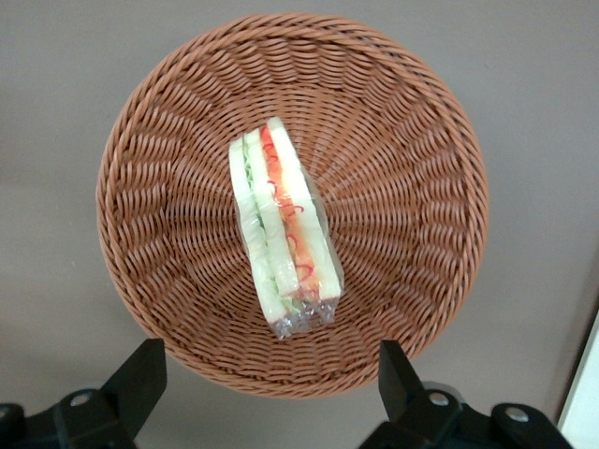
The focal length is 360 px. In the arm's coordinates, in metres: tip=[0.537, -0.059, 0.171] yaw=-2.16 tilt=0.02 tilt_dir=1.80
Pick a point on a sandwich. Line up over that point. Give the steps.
Sandwich: pixel (284, 235)
Spot straight below the gripper: (280, 310)
Error right in the image ≈ 0.002 m
Error up in the image ≈ 0.039 m
Image right, in the arm's axes = (cos(yaw), sin(yaw)) = (cos(-2.16), sin(-2.16)) = (-0.556, -0.831)
Image up, in the arm's axes = (-sin(yaw), cos(yaw)) = (0.831, -0.556)
Move = error right × image right + error up × image up = 0.002 × (-0.556, -0.831) + 0.039 × (0.831, -0.556) = (0.031, -0.023) m
Goal = tip + move = (0.537, -0.059) + (0.031, -0.023) = (0.568, -0.082) m
Length of the move = √(0.031² + (-0.023)²) = 0.039 m
Already lined up (within 0.02 m)? 0.039 ≥ 0.02, so no
